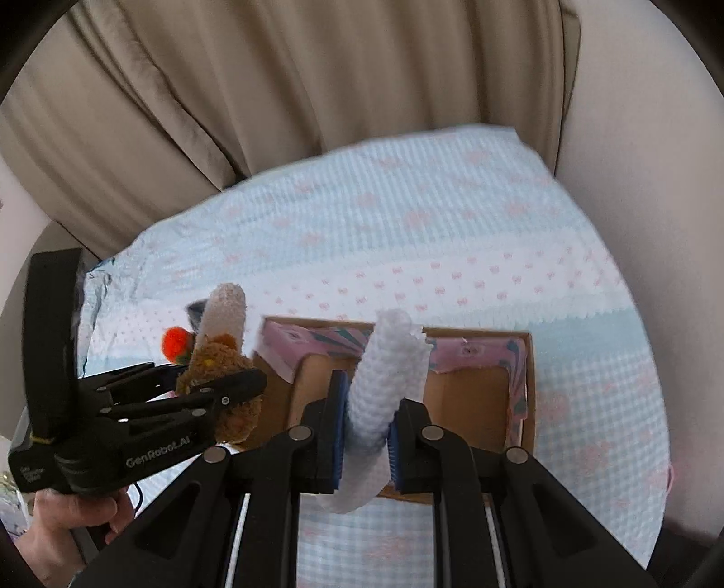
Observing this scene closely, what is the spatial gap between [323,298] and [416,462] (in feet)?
1.29

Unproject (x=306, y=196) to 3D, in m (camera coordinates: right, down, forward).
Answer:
(-0.123, -0.249, 0.586)

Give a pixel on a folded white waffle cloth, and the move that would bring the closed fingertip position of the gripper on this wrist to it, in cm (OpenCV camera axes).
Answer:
[388,371], offset (0.8, -1.5, -3.9)

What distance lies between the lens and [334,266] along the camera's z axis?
476mm

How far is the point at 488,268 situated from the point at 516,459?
1.255 ft

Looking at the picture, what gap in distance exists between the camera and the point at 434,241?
17.55 inches

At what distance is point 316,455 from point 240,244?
0.61m

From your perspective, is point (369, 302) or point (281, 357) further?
point (369, 302)

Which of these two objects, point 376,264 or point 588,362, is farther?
point 376,264

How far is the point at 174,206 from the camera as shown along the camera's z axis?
0.81 m

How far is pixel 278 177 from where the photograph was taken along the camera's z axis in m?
0.61

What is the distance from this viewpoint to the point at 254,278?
20.41 inches

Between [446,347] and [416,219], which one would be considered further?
[416,219]

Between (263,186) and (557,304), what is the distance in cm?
66.3

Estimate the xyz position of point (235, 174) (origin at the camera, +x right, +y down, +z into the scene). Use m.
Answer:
(-0.417, -0.443, 0.790)

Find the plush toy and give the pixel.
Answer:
(216, 362)

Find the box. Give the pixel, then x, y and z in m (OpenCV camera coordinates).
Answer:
(524, 362), at (0.166, 0.056, 0.244)

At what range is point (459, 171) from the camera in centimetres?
49.7

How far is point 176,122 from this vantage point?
52.7 cm

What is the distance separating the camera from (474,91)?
1.799ft
